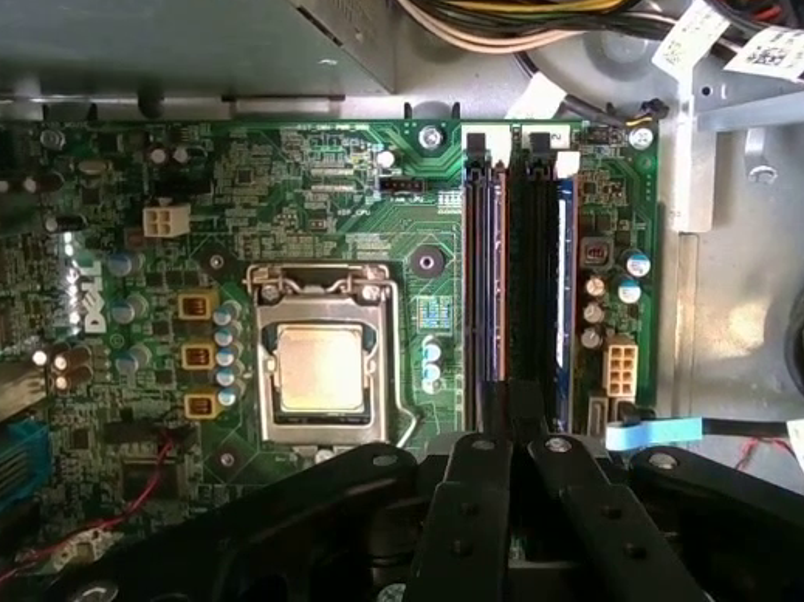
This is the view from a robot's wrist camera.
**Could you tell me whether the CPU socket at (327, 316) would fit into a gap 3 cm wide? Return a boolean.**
False

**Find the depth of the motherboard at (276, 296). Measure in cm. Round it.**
I'd say 22 cm.

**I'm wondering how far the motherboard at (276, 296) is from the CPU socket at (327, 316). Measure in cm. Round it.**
Straight line: 2 cm.

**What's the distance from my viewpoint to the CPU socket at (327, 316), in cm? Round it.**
Its depth is about 21 cm.

